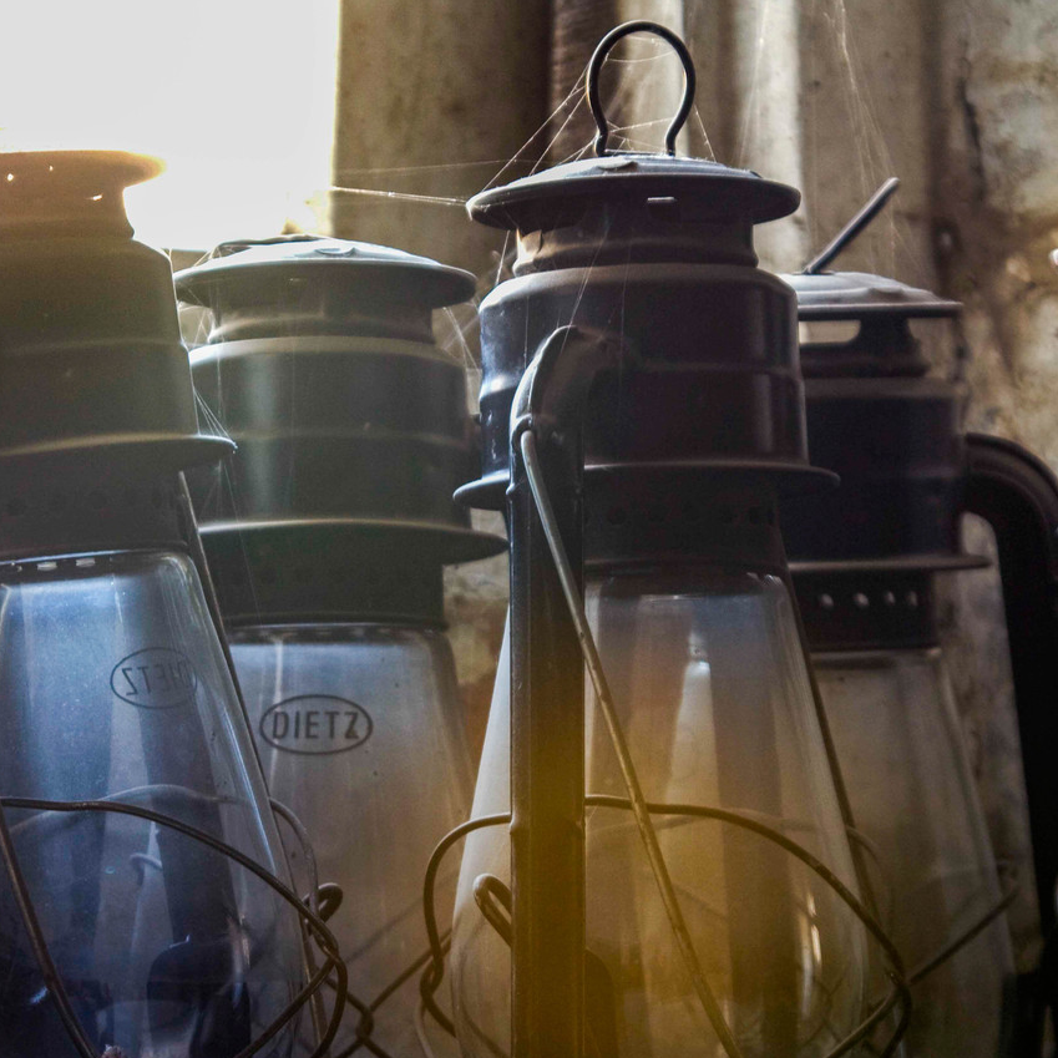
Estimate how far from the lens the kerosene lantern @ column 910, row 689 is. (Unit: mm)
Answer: About 953 mm
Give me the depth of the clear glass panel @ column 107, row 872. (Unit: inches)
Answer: About 30.8 in
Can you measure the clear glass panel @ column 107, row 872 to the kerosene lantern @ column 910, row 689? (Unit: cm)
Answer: About 30.3 cm
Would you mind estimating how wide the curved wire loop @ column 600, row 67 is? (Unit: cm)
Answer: About 3.3 cm
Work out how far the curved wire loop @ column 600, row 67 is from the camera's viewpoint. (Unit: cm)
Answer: About 89.0 cm
